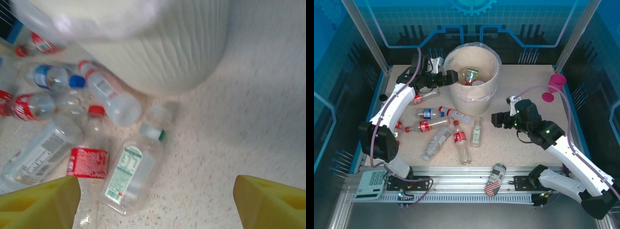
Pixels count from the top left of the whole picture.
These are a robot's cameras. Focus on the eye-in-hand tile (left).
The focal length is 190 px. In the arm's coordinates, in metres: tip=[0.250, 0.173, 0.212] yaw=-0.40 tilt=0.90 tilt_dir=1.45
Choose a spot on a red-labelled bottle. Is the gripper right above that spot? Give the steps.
Red-labelled bottle: pixel (88, 162)
Spot straight below the gripper: (203, 190)
Error right in the image ≈ -0.163 m
Error up in the image ≈ 0.042 m
Image right, in the arm's axes = (cos(yaw), sin(yaw)) = (cos(-0.40), sin(-0.40)) = (0.921, -0.389)
Image up, in the arm's axes = (-sin(yaw), cos(yaw)) = (0.389, 0.921)
Move = error right × image right + error up × image up = -0.163 × (0.921, -0.389) + 0.042 × (0.389, 0.921) = (-0.134, 0.102) m
New position = tip + move = (0.250, 0.173) + (-0.134, 0.102) = (0.116, 0.275) m
Length of the move = √((-0.134)² + 0.102²) = 0.168 m
Lined up (within 0.02 m)? 0.168 ≥ 0.02, so no
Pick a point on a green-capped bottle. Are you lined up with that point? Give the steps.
Green-capped bottle: pixel (131, 174)
Spot straight below the gripper: (203, 190)
Error right in the image ≈ -0.087 m
Error up in the image ≈ 0.021 m
Image right, in the arm's axes = (cos(yaw), sin(yaw)) = (cos(-0.40), sin(-0.40)) = (0.921, -0.389)
Image up, in the arm's axes = (-sin(yaw), cos(yaw)) = (0.389, 0.921)
Move = error right × image right + error up × image up = -0.087 × (0.921, -0.389) + 0.021 × (0.389, 0.921) = (-0.072, 0.053) m
New position = tip + move = (0.250, 0.173) + (-0.072, 0.053) = (0.178, 0.226) m
Length of the move = √((-0.072)² + 0.053²) = 0.089 m
Lined up (within 0.02 m)? 0.089 ≥ 0.02, so no
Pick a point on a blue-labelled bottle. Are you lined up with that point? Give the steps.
Blue-labelled bottle: pixel (50, 76)
Spot straight below the gripper: (203, 190)
Error right in the image ≈ -0.287 m
Error up in the image ≈ 0.228 m
Image right, in the arm's axes = (cos(yaw), sin(yaw)) = (cos(-0.40), sin(-0.40)) = (0.921, -0.389)
Image up, in the arm's axes = (-sin(yaw), cos(yaw)) = (0.389, 0.921)
Move = error right × image right + error up × image up = -0.287 × (0.921, -0.389) + 0.228 × (0.389, 0.921) = (-0.176, 0.322) m
New position = tip + move = (0.250, 0.173) + (-0.176, 0.322) = (0.074, 0.495) m
Length of the move = √((-0.176)² + 0.322²) = 0.367 m
Lined up (within 0.02 m)? 0.367 ≥ 0.02, so no
